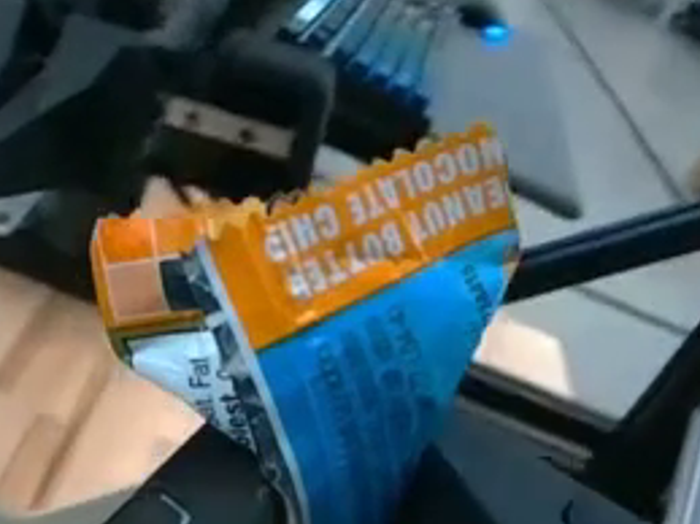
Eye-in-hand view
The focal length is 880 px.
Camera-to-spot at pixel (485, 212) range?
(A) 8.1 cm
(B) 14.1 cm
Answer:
A
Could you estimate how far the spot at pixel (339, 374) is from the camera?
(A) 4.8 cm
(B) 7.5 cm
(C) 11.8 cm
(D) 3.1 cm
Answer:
B
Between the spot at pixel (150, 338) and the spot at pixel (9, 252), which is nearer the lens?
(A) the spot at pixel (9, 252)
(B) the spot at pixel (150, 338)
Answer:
B
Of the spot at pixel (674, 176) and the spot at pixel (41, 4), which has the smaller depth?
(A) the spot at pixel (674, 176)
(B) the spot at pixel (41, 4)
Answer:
B
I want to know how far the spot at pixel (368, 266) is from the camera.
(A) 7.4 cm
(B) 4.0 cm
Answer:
A
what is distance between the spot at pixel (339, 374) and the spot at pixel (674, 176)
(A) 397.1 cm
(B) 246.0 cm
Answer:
A
